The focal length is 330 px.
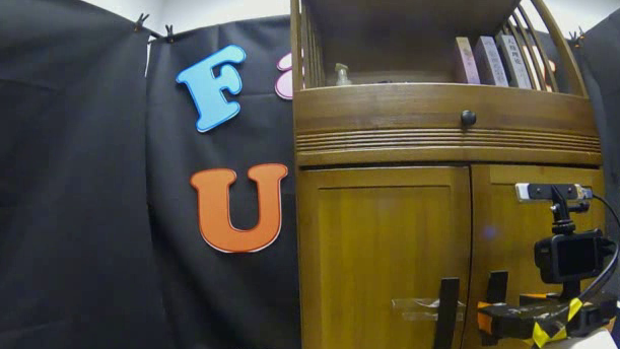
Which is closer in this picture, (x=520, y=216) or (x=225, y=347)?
(x=520, y=216)

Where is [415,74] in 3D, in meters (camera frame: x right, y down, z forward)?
(0.293, -0.333, 0.854)

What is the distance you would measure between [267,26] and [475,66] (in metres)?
0.703

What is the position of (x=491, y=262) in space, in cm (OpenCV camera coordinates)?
(28.6, 14.1, 43.3)

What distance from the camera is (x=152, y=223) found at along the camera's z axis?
0.948 meters

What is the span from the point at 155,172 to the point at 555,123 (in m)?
1.041

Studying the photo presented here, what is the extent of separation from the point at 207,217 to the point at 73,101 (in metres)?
0.573

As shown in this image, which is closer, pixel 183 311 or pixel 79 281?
pixel 79 281

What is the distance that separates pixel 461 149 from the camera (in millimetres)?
458

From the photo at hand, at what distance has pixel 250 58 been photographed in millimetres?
1019

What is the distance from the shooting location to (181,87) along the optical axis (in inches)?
40.51

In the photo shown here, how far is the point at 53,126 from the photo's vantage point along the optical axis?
63.2cm

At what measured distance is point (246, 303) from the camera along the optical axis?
0.918 metres

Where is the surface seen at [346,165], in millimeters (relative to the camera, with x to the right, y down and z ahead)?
(55, -16, 489)

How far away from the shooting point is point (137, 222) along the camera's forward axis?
0.843 metres

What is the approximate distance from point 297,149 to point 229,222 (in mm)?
544

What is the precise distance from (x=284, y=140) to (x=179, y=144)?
34.1 centimetres

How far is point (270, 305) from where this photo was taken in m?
0.910

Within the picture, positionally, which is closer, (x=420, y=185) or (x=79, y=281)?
(x=420, y=185)

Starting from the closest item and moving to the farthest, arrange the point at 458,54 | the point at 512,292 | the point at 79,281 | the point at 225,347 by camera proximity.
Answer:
the point at 512,292
the point at 79,281
the point at 458,54
the point at 225,347

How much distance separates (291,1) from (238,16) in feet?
1.969

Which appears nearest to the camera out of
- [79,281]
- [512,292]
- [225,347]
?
[512,292]

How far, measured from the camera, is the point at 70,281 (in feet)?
1.941
